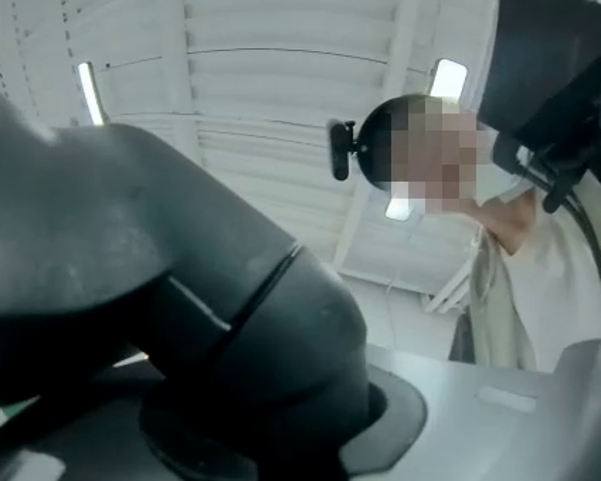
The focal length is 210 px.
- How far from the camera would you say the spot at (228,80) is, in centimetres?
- 140.9 centimetres
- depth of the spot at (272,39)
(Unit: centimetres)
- 116.0 centimetres
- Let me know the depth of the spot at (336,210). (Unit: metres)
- 2.112 metres
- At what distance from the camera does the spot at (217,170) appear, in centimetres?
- 206.0 centimetres
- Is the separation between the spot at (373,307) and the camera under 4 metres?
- yes
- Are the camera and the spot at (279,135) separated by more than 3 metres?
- no
